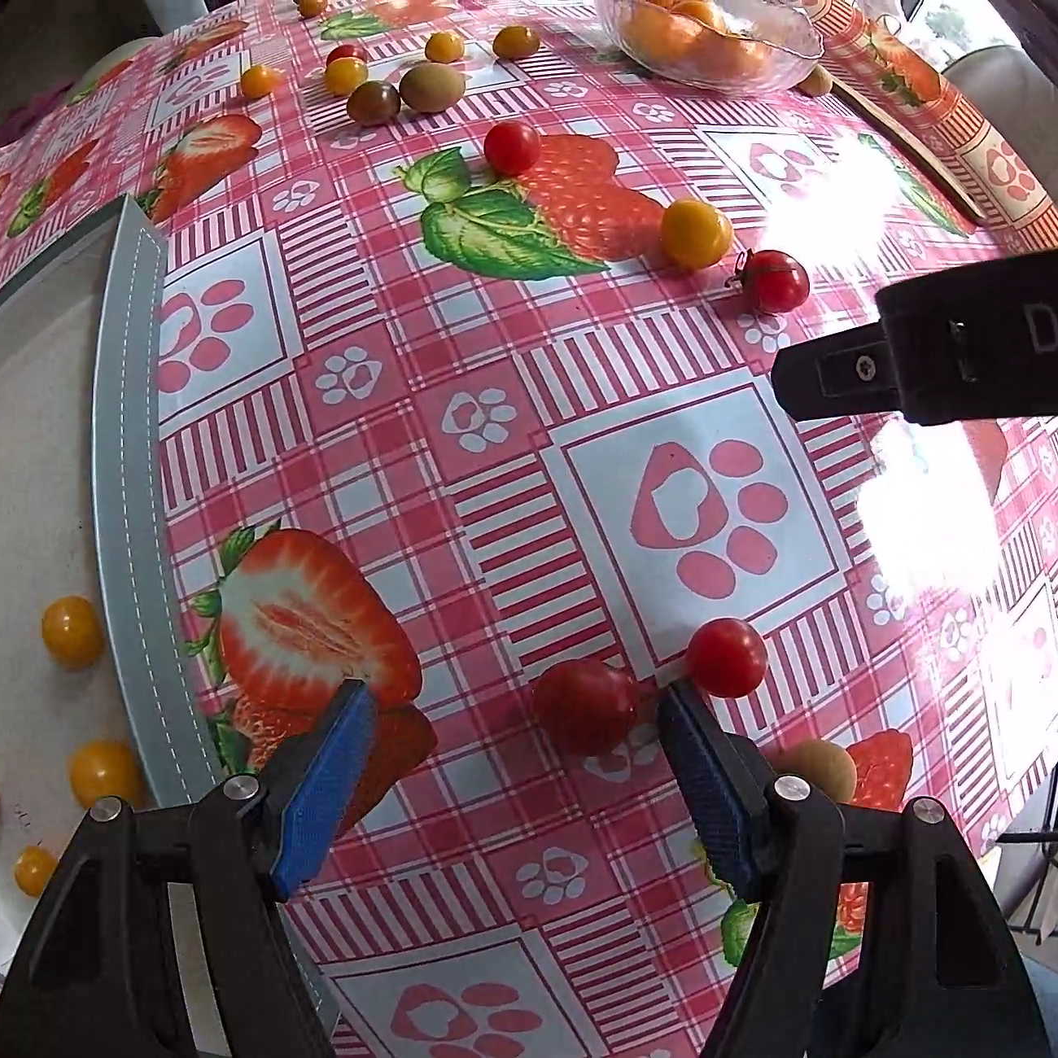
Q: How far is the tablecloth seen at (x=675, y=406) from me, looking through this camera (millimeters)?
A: Estimated at 134 millimeters.
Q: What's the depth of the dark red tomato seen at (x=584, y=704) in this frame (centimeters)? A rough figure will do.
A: The camera is 11 centimeters from the dark red tomato seen at (x=584, y=704).
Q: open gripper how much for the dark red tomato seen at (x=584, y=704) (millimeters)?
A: It measures about 25 millimeters.
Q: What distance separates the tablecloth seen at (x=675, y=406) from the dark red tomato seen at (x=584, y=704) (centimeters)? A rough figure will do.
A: Close to 9 centimeters.
